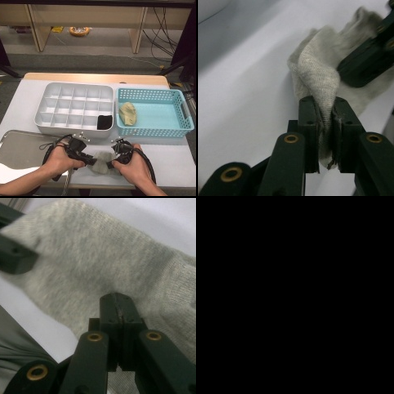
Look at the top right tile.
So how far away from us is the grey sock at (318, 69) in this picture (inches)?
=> About 5 inches.
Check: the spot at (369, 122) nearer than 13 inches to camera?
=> Yes.
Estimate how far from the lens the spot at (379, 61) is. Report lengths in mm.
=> About 110 millimeters.
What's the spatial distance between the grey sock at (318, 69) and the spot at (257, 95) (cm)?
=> About 5 centimeters.
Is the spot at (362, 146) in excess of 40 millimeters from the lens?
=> Yes.
